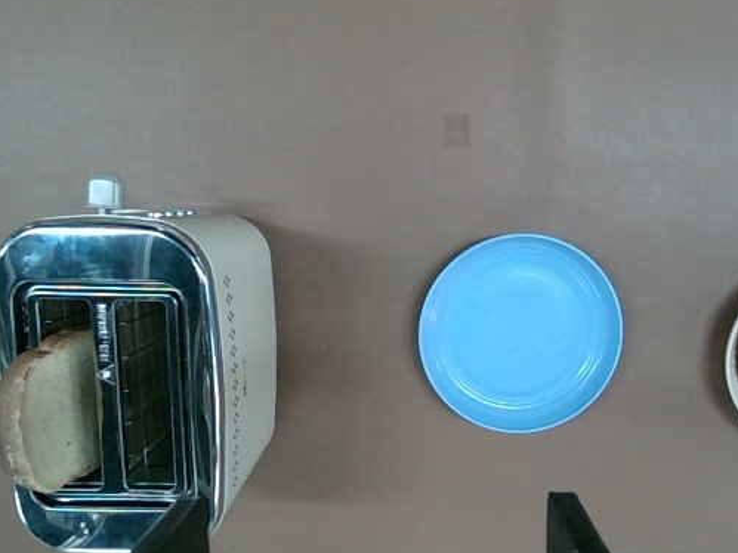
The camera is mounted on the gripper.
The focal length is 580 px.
Query: Versus the slice, is the blue plate located at (522, 318) further right or further left in the image?
Options: left | right
Result: right
Query: Moving the toaster horizontally to reach the blue plate located at (522, 318): right or left?
Options: left | right
Result: right
Query: in the picture, is the slice down or up relative to the toaster?
Options: down | up
Result: down
Query: What vertical direction in the picture is the blue plate located at (522, 318) from the slice, up or down?
Options: up | down
Result: up
Query: is the blue plate located at (522, 318) farther from the camera than the slice or closer? one word please
Options: closer | farther
Result: farther
Query: would the gripper's fingertips end up beyond the toaster after going 300 millimeters forward?
Options: No | Yes
Result: Yes
